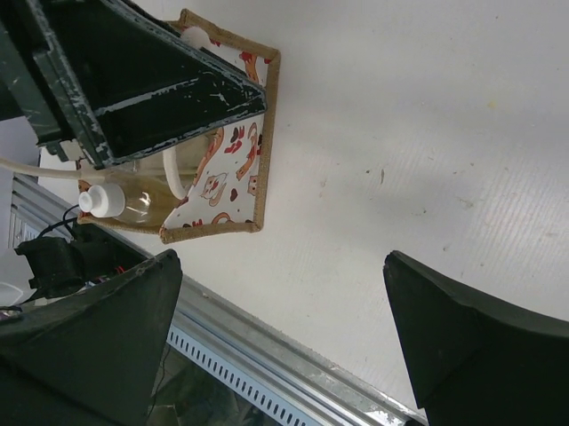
Find the depth of the metal rail at 267,354.

46.7 cm

pixel 168,84 or pixel 402,297 nearer to camera

pixel 402,297

I'd like the distance from the camera to pixel 61,112.

14.7 cm

Estimate the depth separation of pixel 304,20 relative to pixel 29,71.

25.3 cm

